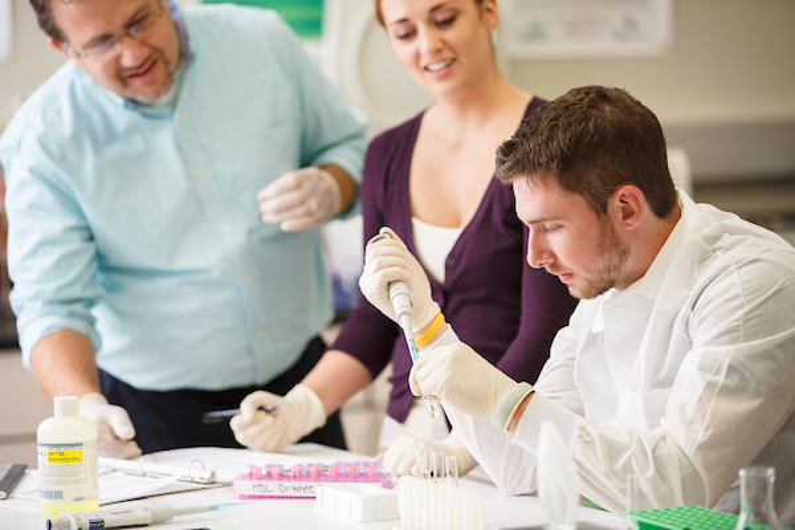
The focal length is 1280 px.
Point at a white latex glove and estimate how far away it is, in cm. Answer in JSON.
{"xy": [460, 379], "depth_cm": 180.0}
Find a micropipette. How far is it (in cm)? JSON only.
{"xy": [404, 318], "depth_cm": 190.1}
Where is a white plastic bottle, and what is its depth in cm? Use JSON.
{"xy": [66, 461], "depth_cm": 183.6}
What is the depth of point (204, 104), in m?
2.645
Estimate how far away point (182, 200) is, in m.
2.564
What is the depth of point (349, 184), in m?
2.736
